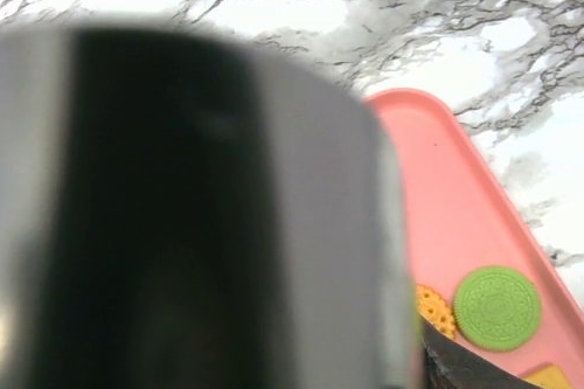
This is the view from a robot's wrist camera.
The pink rectangular tray located at (465, 226) should sit in the middle of the final image. Trimming is not allowed, only adding canvas: which side, left or right? -> right
Which way should the camera turn, right or left, for the pink rectangular tray located at (465, 226) to still be visible after whatever is at the centre of the current view has left the frame? -> right
